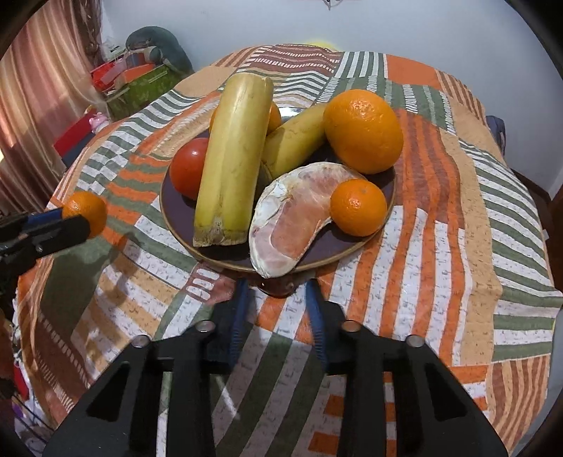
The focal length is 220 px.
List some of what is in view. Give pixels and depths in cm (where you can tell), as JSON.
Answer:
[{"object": "plate", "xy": [175, 211], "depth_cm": 14.8}, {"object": "small mandarin", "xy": [356, 207], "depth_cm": 11.1}, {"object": "red tomato", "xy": [190, 167], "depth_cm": 13.2}, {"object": "curtain", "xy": [39, 105]}, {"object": "peeled pomelo segment", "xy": [291, 221], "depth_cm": 12.0}]

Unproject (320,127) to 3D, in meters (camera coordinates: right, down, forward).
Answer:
(0.036, -0.085, 0.157)

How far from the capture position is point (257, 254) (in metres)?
0.109

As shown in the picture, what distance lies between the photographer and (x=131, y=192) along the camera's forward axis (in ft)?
0.629

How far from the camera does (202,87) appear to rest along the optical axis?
34.1 centimetres

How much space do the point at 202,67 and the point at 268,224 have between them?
5.237 ft

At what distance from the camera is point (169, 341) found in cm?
6.7

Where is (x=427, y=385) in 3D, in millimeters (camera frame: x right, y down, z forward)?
(47, 48, 43)

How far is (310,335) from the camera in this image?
11.1 cm

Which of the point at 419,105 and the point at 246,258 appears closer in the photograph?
the point at 246,258

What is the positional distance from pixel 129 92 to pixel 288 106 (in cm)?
134.8

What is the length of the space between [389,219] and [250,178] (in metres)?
0.096

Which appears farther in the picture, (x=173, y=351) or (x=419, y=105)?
(x=419, y=105)

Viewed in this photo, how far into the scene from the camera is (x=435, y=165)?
0.163 m

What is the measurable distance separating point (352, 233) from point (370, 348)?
69 millimetres

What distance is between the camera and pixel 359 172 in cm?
14.7

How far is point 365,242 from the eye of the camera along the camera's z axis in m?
0.120

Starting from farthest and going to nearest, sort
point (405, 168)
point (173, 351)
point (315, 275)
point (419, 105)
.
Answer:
point (419, 105) > point (405, 168) > point (315, 275) > point (173, 351)
